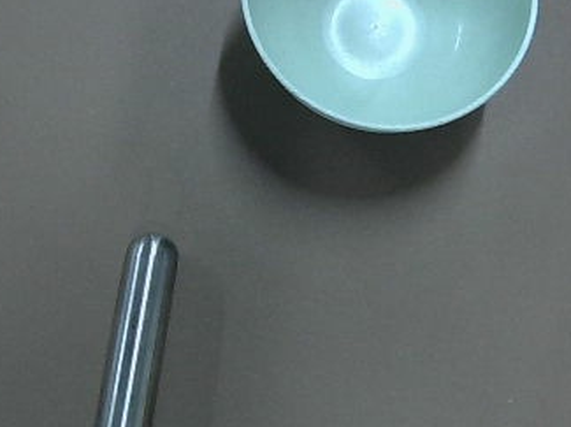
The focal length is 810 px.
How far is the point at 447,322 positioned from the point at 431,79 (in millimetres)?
117

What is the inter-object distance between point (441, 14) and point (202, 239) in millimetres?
163

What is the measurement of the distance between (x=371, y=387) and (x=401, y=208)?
3.39 inches

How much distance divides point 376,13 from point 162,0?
110 millimetres

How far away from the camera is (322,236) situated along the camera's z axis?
396mm

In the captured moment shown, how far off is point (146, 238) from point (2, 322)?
0.259 feet

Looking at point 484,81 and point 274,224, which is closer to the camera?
point 484,81

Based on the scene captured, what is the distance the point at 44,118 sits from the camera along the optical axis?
0.401 metres

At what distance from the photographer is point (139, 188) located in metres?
0.397

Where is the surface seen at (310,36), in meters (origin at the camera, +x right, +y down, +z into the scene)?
(0.012, -0.088, 0.396)

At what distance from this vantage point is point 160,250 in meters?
0.374

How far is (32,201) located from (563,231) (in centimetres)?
25.9

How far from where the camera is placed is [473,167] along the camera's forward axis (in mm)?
403

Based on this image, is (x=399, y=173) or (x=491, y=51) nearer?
(x=491, y=51)

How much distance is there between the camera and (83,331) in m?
0.387

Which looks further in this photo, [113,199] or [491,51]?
[113,199]

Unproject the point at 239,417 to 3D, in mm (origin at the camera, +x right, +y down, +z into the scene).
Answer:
(-21, 93, 383)

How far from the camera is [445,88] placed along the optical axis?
380 mm

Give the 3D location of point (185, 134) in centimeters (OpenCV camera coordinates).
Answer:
(-4.9, -3.9, 40.1)

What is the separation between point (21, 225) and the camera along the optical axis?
393 mm

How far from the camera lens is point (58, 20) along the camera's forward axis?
1.337 feet
